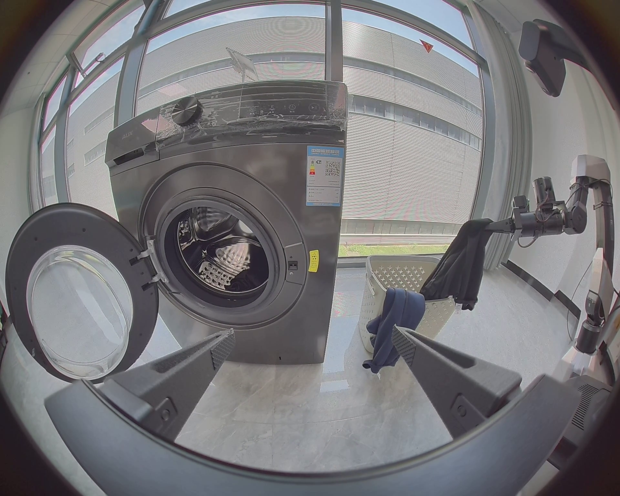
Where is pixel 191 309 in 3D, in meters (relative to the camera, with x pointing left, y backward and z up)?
(0.363, -0.434, -0.191)

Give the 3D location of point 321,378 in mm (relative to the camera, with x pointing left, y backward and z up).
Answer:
(-45, -525, -490)

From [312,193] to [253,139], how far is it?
0.146 m

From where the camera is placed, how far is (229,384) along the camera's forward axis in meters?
0.474

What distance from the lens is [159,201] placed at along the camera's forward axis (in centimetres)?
29.5

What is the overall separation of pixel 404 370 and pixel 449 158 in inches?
58.62

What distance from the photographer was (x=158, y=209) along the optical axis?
30.3 centimetres

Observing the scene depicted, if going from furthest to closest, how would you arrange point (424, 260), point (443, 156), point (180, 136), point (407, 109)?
point (443, 156)
point (407, 109)
point (424, 260)
point (180, 136)

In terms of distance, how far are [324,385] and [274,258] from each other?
0.512 meters

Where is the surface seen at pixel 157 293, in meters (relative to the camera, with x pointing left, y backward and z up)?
(0.434, -0.367, -0.131)

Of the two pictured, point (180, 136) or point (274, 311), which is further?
point (274, 311)

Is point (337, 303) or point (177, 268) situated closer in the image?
point (177, 268)

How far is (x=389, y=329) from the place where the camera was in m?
0.443

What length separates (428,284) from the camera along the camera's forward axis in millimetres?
436

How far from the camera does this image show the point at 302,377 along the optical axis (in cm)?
53.2

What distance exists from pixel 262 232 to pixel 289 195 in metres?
0.096

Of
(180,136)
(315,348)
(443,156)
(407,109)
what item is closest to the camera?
(180,136)

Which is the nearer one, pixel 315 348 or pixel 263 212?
pixel 263 212

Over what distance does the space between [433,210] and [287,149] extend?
4.665 ft

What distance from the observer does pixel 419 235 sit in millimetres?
1286

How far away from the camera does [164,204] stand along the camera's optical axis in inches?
11.82

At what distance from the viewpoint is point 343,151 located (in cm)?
27.5

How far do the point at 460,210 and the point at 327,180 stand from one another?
165.6cm
